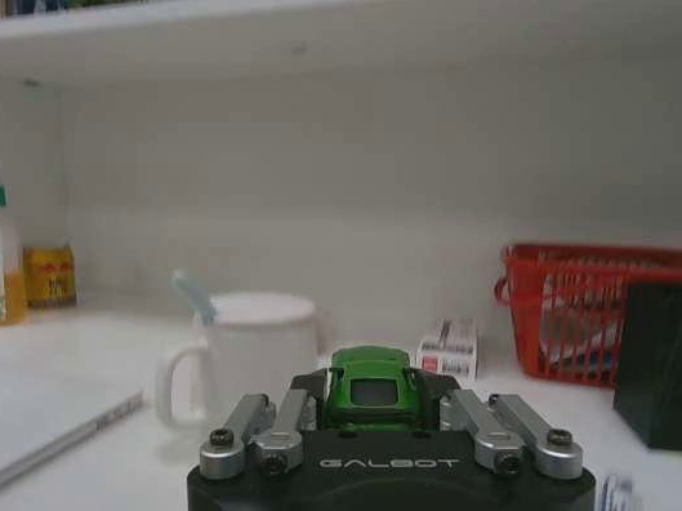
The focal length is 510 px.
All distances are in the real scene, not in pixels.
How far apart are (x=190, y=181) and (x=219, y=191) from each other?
0.172 feet

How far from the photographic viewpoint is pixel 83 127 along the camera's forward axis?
0.805 meters

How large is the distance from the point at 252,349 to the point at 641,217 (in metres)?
0.479

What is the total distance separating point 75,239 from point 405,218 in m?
0.557

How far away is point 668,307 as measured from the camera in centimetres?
33.5

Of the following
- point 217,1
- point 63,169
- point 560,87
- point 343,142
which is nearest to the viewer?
point 217,1

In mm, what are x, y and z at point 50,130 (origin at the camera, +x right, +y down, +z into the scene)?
(-460, -197, 805)

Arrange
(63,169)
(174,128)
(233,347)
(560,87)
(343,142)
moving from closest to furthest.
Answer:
(233,347) < (560,87) < (343,142) < (174,128) < (63,169)

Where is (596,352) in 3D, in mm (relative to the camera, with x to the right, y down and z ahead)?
(228, 87, 444)

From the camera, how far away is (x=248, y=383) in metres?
0.329

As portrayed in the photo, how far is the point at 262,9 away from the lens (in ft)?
1.452

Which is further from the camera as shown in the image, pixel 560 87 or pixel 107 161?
pixel 107 161

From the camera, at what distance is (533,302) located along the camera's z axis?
1.506 feet

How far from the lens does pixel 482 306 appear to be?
63.4 cm

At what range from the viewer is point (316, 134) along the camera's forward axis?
68.0 cm

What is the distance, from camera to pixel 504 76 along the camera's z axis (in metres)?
0.597

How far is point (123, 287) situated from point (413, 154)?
510 mm

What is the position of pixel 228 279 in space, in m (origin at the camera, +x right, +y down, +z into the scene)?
(-0.167, 0.036, 0.750)

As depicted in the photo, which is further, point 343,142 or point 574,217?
point 343,142

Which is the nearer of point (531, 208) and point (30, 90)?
point (531, 208)

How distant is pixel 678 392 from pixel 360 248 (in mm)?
414

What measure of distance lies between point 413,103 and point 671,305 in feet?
1.299

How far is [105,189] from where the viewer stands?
0.807m
